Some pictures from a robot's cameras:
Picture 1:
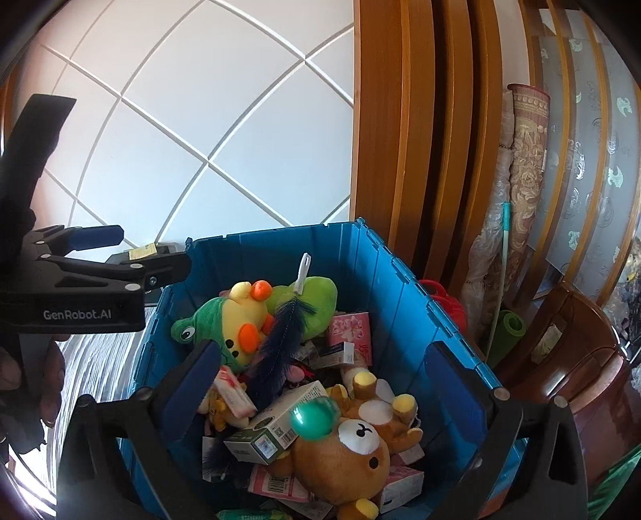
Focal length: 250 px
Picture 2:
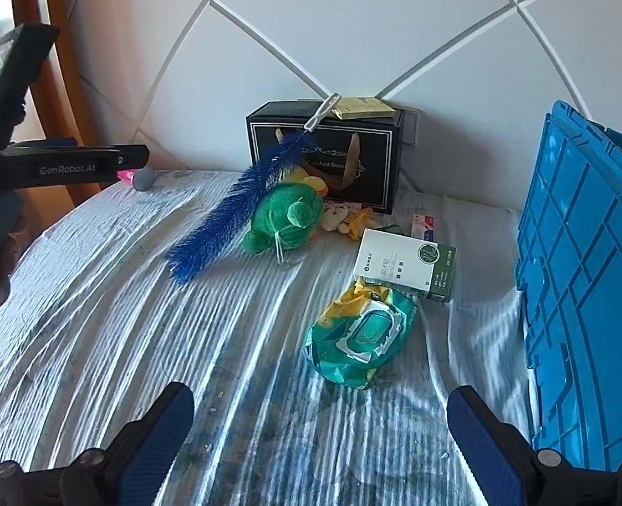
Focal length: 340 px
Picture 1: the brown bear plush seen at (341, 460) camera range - 196 mm.
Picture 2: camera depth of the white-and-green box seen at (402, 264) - 474 mm.
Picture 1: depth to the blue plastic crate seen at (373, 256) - 487 mm.
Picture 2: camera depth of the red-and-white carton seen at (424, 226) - 578 mm.
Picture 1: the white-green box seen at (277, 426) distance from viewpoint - 235 mm.
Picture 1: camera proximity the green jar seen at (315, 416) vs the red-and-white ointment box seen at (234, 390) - The green jar.
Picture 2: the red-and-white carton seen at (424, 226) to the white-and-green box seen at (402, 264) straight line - 141 mm.
